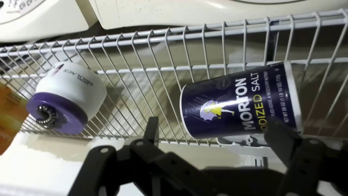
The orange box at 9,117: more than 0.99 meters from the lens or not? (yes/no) no
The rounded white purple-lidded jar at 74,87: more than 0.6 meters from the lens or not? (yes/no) no
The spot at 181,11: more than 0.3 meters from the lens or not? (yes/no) yes
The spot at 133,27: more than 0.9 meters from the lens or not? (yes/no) no
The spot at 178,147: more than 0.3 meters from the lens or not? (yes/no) yes
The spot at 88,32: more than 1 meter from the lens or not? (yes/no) no
